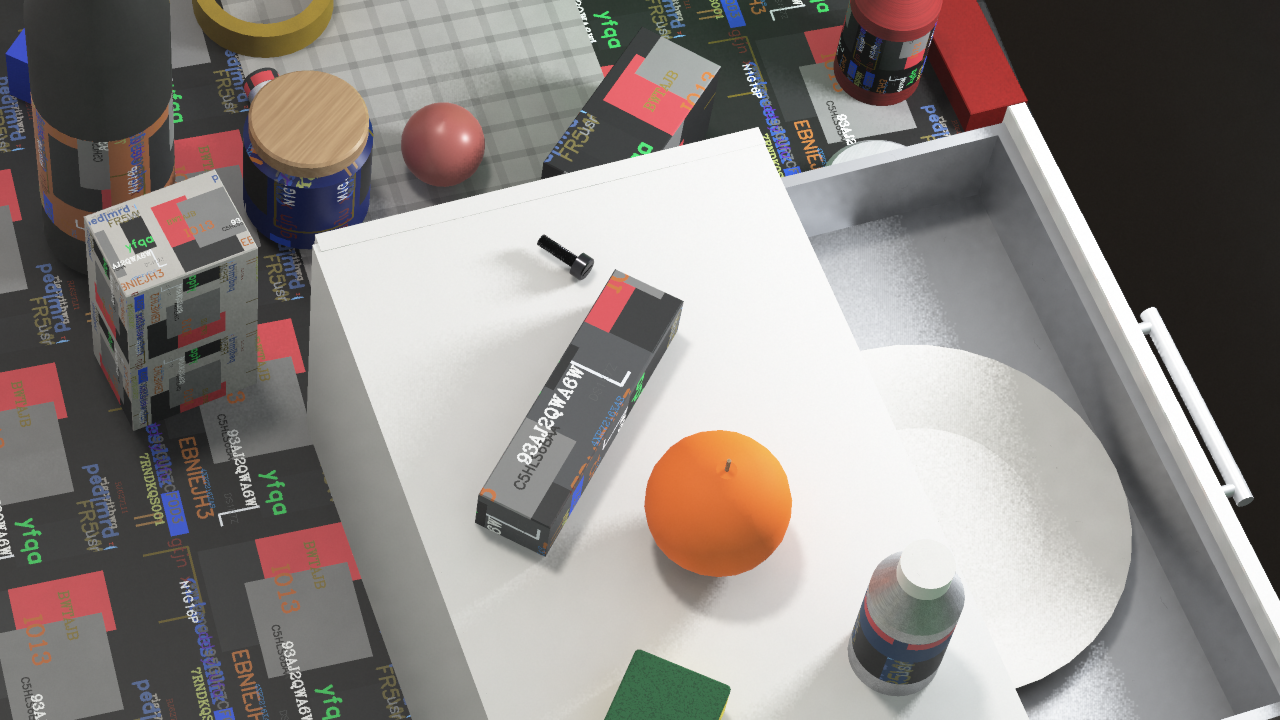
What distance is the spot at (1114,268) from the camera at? That's 8.3 ft.
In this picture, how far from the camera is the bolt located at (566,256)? It's roughly 6.3 ft from the lens.
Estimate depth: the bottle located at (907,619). Approximately 5.7 ft.
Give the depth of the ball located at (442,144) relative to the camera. That's 7.1 ft.
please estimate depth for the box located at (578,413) Maybe 6.0 ft.
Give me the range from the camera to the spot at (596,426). Its depth is about 6.0 ft.
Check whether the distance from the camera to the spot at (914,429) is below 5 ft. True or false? False
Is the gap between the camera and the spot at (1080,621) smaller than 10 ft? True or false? True
